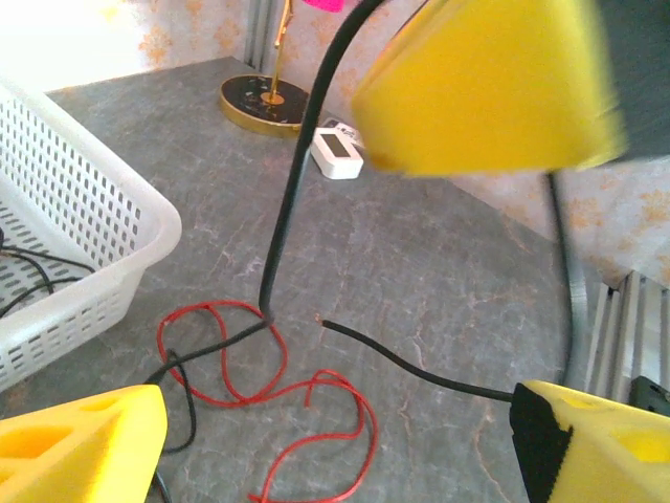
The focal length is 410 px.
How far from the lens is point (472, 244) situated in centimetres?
53.0

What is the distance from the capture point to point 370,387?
346 millimetres

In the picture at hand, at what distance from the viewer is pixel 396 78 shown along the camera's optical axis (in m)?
0.067

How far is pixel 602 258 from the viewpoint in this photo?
0.604m

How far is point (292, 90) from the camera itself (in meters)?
0.660

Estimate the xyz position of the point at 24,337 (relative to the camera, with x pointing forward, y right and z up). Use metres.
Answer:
(0.198, -0.148, -0.041)

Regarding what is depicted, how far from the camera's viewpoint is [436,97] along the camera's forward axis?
6.6 centimetres

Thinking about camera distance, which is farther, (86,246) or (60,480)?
(86,246)

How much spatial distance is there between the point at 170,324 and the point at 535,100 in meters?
0.332

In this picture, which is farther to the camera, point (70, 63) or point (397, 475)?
point (70, 63)

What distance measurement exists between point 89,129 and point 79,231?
0.214 meters

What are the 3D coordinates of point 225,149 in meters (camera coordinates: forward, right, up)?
(0.532, -0.135, 0.133)

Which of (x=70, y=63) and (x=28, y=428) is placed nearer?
(x=28, y=428)

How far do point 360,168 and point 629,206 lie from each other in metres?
0.370

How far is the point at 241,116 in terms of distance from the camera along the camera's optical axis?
572 millimetres

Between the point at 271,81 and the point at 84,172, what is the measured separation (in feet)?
1.387

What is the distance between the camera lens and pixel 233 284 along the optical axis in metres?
0.383
